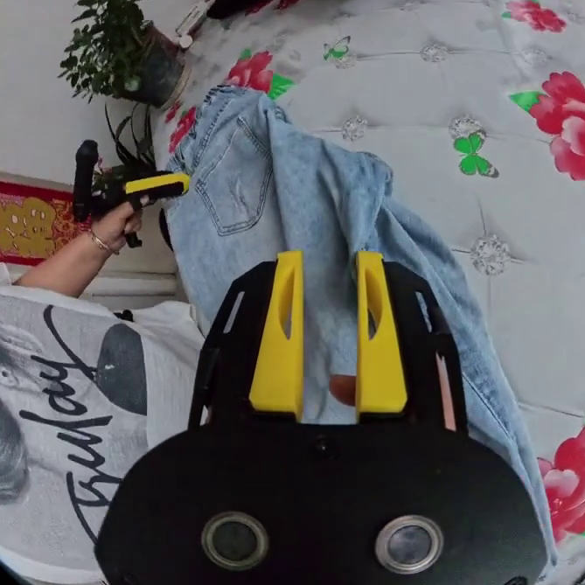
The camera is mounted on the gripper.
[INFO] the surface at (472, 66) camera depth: 0.146 m
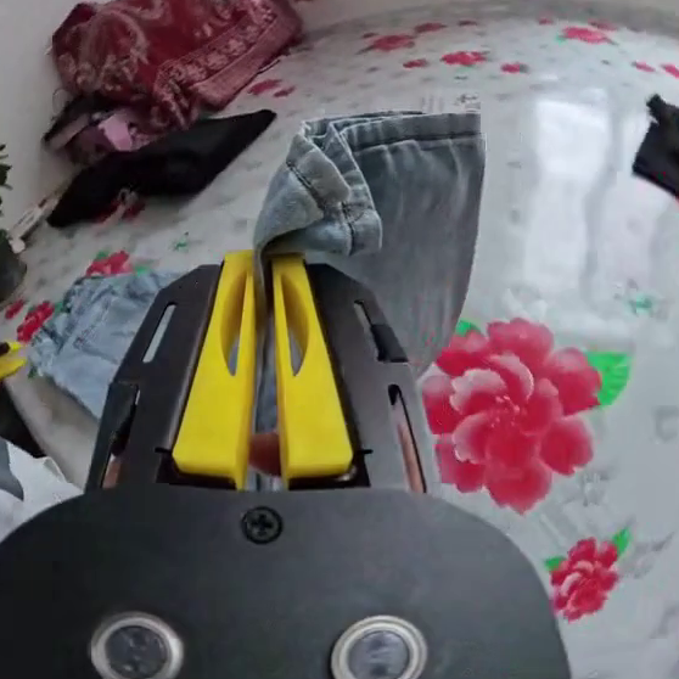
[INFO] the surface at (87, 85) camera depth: 0.819 m
